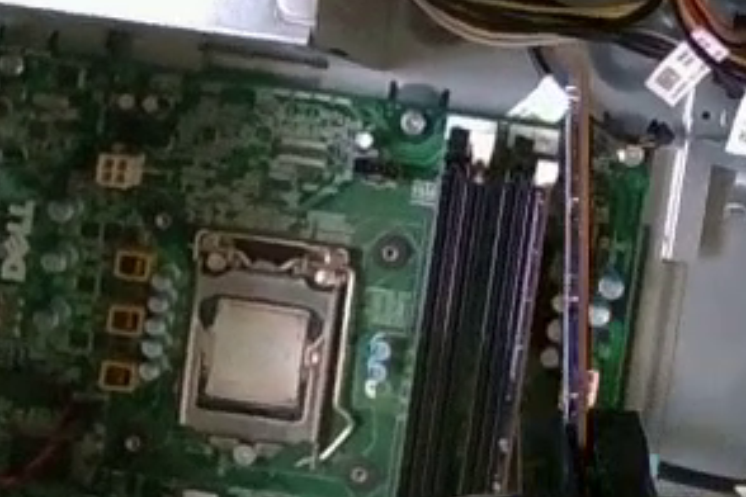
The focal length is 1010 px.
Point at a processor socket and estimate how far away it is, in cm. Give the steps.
Location: (270, 330)
Edge pixels: (263, 439), (282, 242)
Size in pixels = sqrt((282 - 263)**2 + (439 - 242)**2) = 198 px
True size ~ 6.5 cm
Depth = focal length * true size / size in pixels = 1010 * 6.5 / 198 = 33.2 cm
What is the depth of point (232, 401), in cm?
32.7
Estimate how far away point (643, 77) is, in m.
0.344
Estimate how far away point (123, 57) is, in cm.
33.1
